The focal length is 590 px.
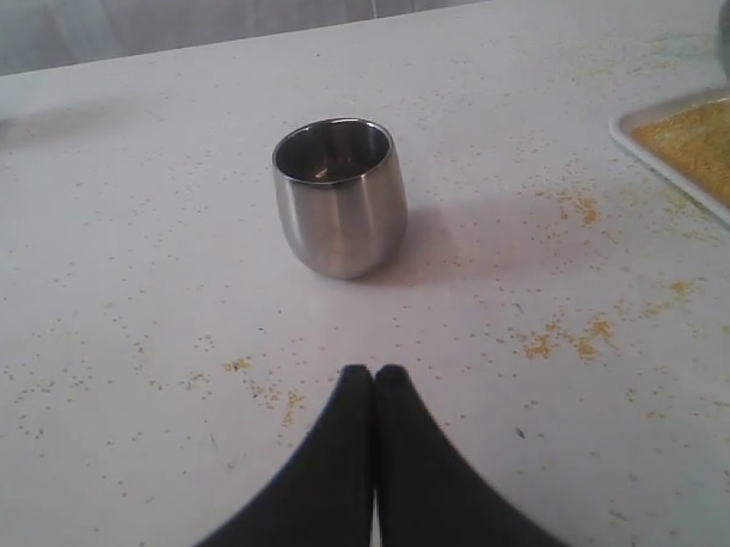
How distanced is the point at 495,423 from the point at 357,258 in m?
0.118

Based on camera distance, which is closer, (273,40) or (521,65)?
(521,65)

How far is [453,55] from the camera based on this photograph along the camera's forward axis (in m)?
0.570

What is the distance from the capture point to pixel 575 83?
0.500m

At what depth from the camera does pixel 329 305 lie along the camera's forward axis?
1.114ft

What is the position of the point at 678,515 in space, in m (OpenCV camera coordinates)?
(0.122, 0.094, 0.236)

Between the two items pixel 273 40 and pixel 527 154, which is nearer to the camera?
pixel 527 154

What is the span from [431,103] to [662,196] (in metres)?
0.207

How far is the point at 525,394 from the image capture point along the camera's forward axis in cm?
28.2

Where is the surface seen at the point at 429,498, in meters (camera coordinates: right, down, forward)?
(0.008, 0.027, 0.073)

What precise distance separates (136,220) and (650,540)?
362 millimetres

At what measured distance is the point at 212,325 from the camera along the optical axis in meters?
0.339

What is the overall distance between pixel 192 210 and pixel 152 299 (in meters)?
0.088

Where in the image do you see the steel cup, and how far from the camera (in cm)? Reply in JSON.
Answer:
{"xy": [341, 197], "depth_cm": 30.4}

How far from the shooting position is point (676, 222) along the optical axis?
0.357m

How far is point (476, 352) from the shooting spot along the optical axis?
0.302m

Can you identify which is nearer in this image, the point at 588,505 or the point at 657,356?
the point at 588,505

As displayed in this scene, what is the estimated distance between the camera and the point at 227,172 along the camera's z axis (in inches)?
17.97
